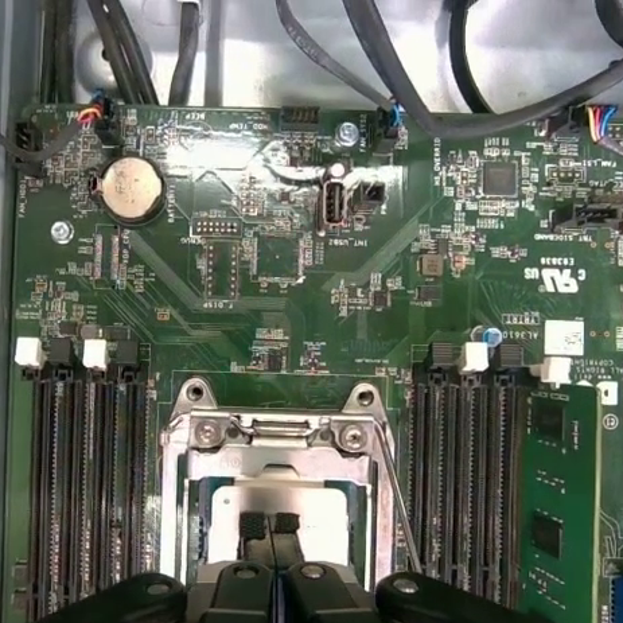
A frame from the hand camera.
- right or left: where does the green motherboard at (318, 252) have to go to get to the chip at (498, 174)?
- right
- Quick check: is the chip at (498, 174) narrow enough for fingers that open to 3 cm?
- yes
